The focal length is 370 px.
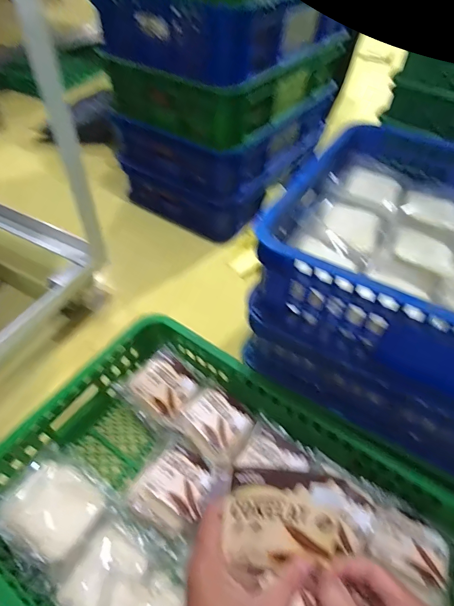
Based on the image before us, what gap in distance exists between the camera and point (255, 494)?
284mm

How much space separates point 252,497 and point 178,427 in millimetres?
327

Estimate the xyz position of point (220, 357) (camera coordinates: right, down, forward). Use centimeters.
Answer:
(-1.0, 9.4, 62.7)

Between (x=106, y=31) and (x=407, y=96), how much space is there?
2.196ft

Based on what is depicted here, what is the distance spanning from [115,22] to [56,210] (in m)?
0.959

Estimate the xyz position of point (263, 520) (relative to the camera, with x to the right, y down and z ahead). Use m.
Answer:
(0.028, 0.170, 0.287)

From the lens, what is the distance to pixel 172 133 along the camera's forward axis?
3.012ft

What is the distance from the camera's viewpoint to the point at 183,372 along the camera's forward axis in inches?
25.96

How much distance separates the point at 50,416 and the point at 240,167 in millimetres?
697

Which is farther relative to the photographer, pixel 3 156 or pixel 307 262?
pixel 3 156

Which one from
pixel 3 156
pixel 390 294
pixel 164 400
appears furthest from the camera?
pixel 3 156

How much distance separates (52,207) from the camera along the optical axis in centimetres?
159.1

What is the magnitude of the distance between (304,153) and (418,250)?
2.428 ft

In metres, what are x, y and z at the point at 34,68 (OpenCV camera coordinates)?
(-0.263, -0.320, 0.501)

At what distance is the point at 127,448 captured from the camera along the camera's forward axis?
659 mm

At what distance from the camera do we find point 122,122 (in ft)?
3.206

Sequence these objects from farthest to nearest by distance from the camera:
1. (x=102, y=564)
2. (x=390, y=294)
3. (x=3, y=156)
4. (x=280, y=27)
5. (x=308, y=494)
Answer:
(x=3, y=156), (x=280, y=27), (x=102, y=564), (x=390, y=294), (x=308, y=494)

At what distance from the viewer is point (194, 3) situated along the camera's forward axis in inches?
26.31

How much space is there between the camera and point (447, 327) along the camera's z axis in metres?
0.378

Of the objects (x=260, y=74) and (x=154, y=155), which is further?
(x=154, y=155)

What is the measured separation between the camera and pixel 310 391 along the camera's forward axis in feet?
1.888

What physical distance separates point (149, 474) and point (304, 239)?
0.415 meters

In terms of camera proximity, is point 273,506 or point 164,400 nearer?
point 273,506
